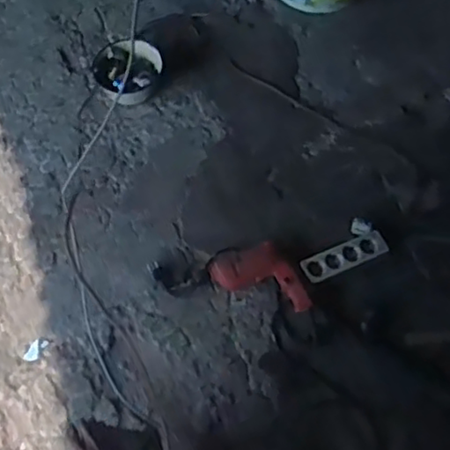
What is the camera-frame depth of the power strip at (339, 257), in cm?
146.0
